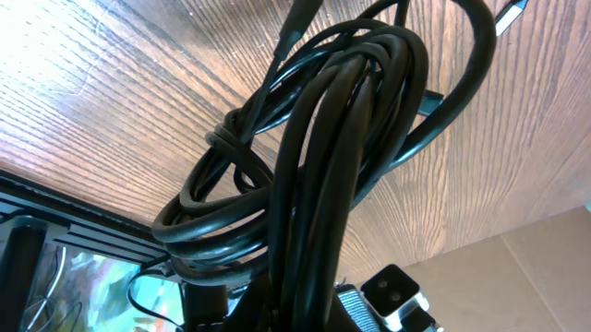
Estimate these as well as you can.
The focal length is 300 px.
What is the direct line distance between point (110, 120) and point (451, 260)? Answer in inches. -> 35 in
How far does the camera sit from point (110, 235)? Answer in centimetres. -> 33 cm
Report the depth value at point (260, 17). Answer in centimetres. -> 19 cm
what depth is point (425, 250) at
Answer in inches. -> 30 in
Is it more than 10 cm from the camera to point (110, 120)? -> yep
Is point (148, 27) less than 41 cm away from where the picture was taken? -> yep
